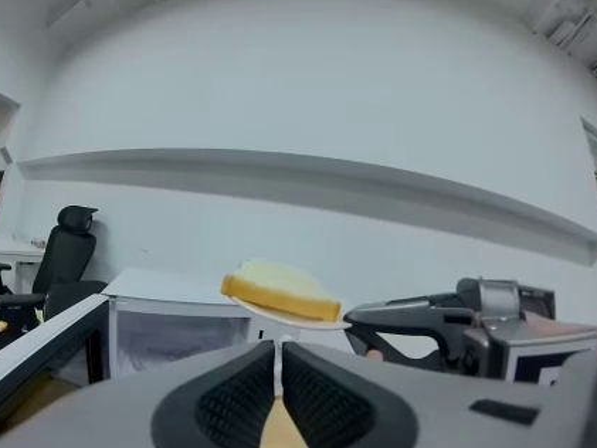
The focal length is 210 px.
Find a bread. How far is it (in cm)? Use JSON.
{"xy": [282, 292], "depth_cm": 18.4}
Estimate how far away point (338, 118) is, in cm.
75.4
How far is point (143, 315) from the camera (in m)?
0.60
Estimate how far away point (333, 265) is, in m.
0.87
